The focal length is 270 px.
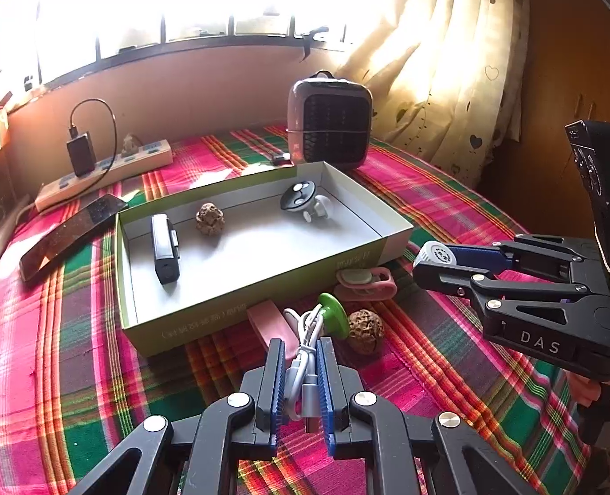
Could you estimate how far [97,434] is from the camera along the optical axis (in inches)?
4.03

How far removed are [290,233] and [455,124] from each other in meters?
0.73

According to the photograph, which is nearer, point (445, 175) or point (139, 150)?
point (139, 150)

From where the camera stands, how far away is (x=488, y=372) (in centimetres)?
15.9

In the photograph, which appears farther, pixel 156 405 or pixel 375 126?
pixel 375 126

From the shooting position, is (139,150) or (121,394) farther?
(139,150)

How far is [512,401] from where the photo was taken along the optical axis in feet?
0.45

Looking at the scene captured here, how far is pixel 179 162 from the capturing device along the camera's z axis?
0.40 meters

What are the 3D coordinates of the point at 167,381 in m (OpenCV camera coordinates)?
(-0.088, 0.083, 0.142)

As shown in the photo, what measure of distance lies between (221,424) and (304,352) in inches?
2.28

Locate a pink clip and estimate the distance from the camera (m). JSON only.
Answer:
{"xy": [364, 282], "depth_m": 0.192}

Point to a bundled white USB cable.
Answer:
(306, 365)

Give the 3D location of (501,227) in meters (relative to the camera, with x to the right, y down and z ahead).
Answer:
(0.292, -0.039, 0.331)

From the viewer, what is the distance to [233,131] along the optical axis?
20.86 inches

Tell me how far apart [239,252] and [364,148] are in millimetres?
242

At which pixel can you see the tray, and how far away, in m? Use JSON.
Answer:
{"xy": [255, 286], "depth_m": 0.164}

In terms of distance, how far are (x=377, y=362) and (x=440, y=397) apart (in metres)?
0.05

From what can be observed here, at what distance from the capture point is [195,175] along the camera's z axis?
1.150 ft

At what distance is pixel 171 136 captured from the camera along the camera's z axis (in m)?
0.49

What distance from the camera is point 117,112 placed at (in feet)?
1.32
